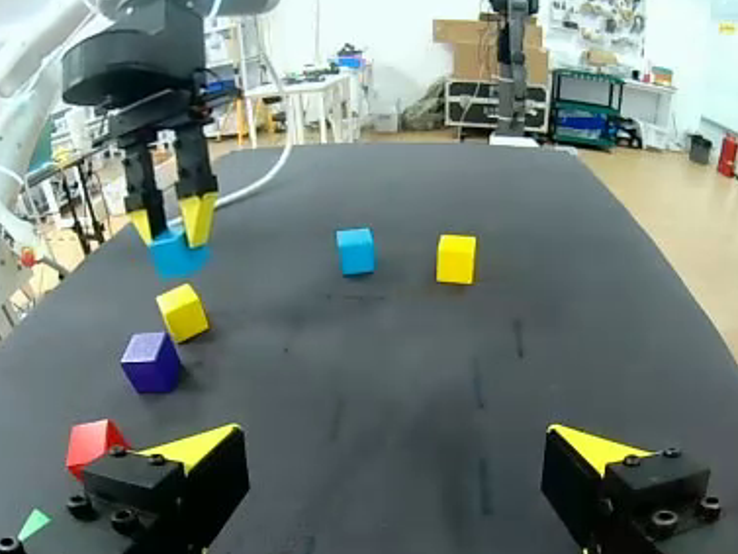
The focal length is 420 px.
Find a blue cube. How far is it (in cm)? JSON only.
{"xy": [353, 251], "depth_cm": 35.1}
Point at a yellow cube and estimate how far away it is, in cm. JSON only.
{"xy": [459, 259], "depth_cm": 34.0}
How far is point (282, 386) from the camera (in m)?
0.251
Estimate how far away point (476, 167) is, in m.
0.610
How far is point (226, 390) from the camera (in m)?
0.246
